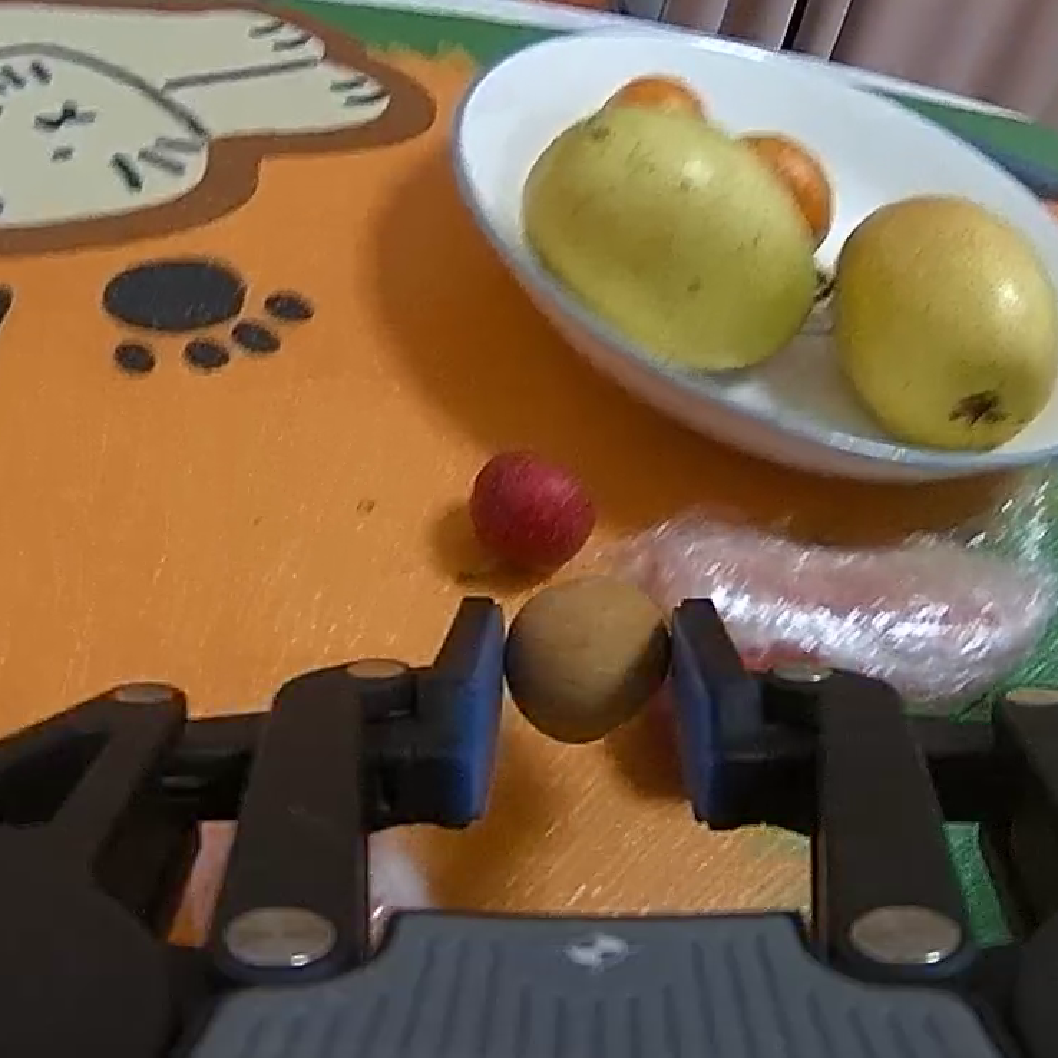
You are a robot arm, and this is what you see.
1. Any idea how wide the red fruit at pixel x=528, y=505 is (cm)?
2.6 cm
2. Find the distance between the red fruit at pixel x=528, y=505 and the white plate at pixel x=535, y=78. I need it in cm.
15.8 cm
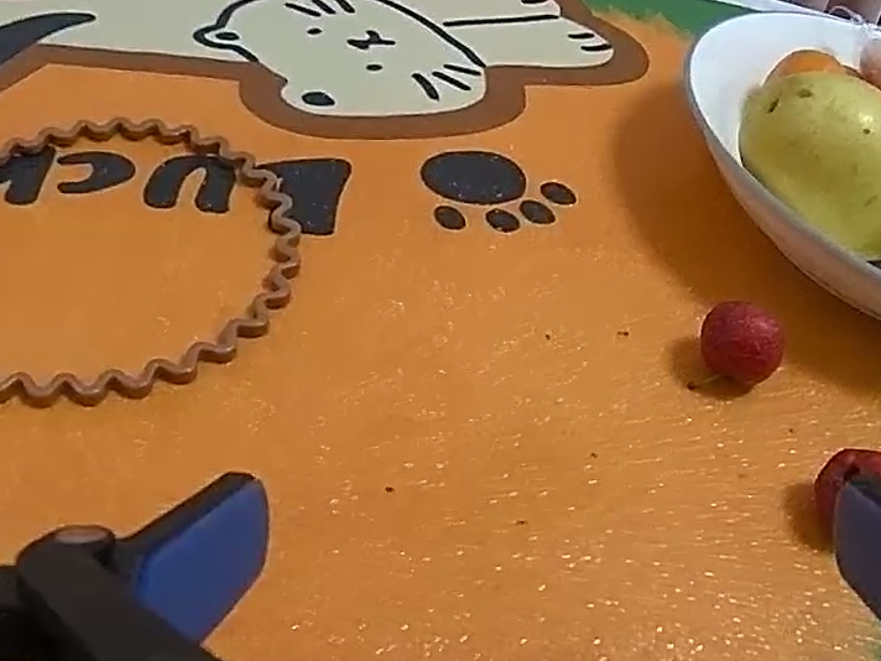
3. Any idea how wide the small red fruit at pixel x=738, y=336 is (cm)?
2.6 cm
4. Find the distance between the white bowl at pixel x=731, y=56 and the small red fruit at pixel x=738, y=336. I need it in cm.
15.1 cm
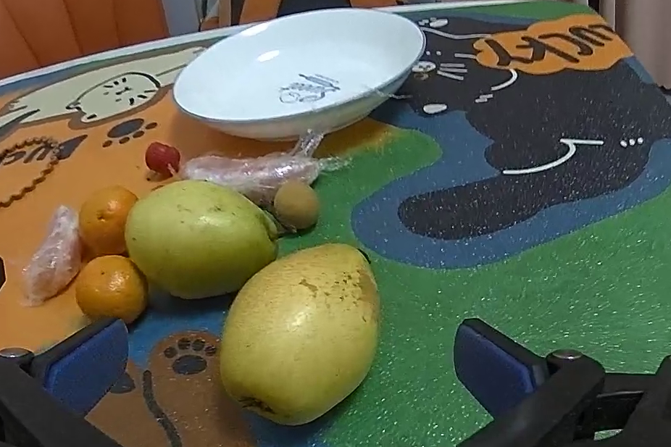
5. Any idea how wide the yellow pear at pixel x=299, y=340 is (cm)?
6.0 cm
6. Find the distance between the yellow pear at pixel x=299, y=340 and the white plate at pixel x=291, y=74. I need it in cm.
32.9 cm
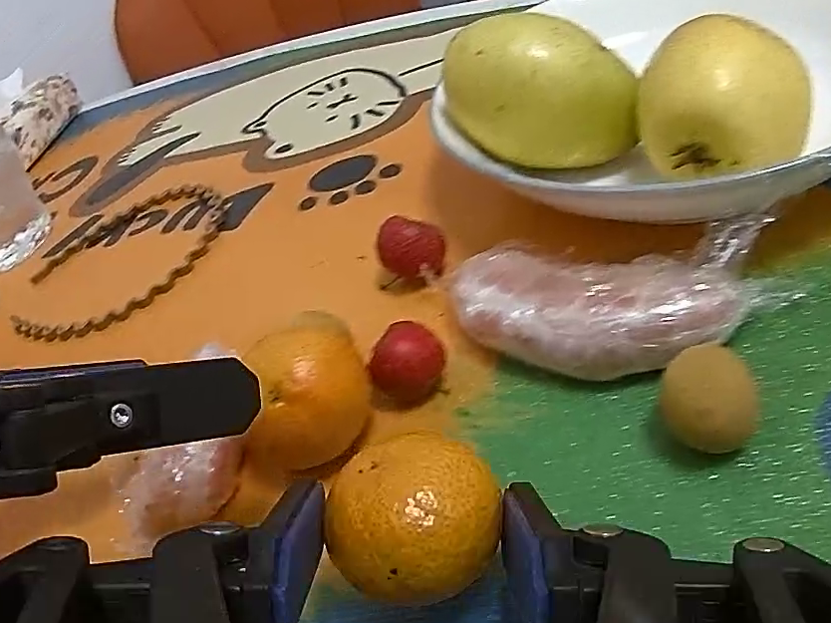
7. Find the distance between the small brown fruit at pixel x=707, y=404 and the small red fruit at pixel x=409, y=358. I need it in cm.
9.2 cm
